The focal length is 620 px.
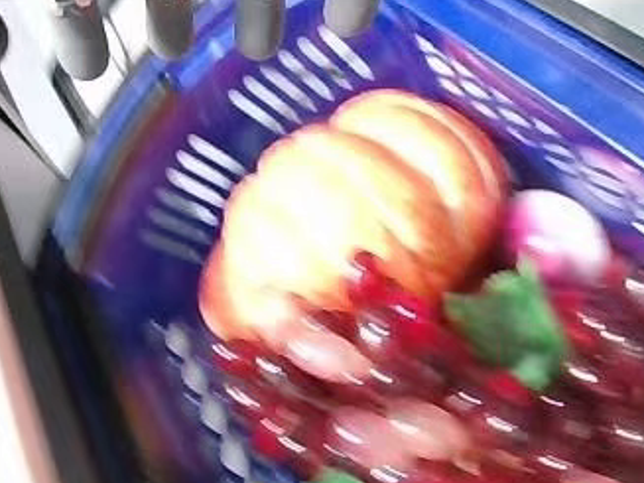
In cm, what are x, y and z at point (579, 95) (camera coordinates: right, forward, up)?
(11.6, 31.1, 6.8)

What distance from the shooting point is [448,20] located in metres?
0.347

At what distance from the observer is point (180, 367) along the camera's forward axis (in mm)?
363

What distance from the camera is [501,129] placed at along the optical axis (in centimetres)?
36.0

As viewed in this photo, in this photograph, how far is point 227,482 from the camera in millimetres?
339

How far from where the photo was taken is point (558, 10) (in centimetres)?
30.4

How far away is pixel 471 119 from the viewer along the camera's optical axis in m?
0.368

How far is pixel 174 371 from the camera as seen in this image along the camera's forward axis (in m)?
0.359

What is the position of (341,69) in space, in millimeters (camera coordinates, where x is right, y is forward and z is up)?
(12, 388, 106)

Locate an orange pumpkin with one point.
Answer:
(353,196)

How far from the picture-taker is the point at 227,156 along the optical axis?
1.312ft
